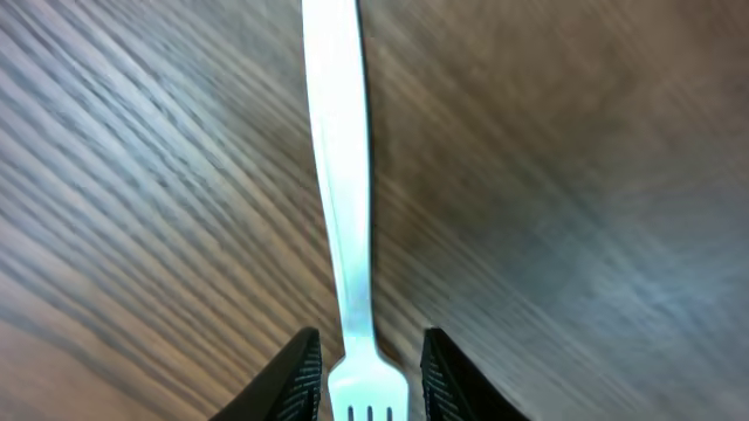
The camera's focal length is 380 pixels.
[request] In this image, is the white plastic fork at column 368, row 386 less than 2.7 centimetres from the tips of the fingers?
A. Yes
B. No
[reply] B. No
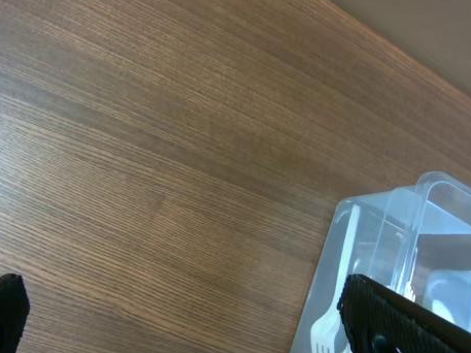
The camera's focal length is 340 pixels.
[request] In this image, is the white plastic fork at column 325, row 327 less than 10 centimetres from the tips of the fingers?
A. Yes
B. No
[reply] B. No
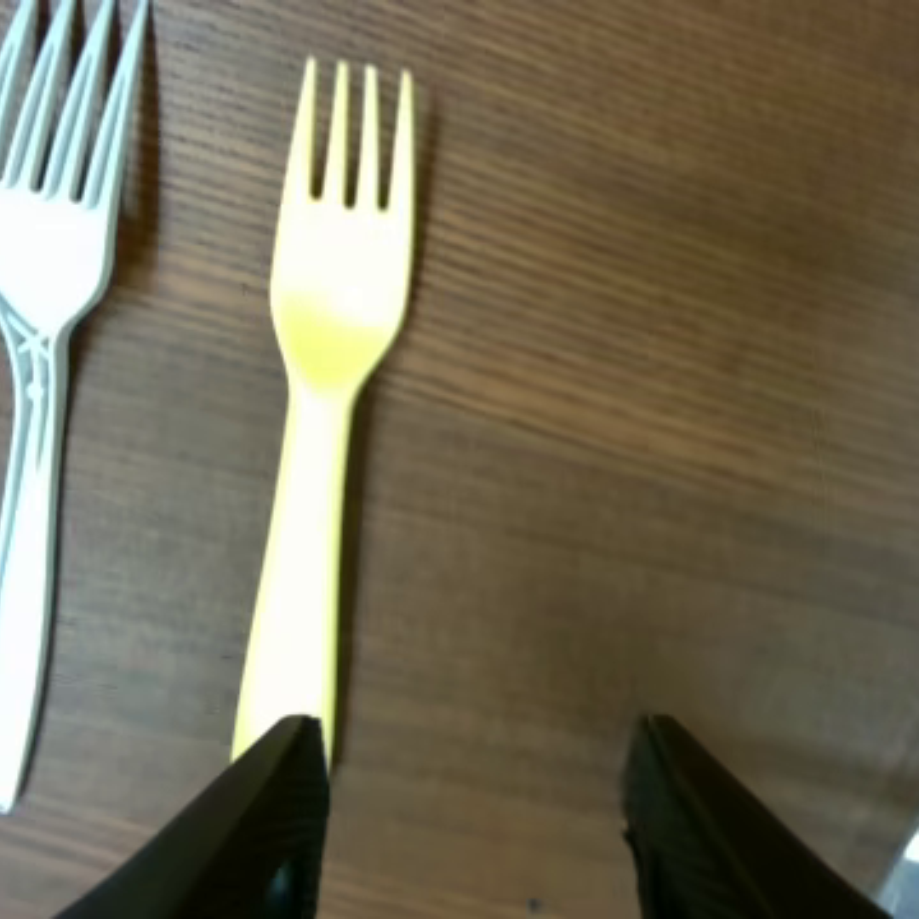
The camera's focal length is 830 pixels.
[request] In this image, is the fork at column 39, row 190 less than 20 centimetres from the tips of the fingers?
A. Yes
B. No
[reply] A. Yes
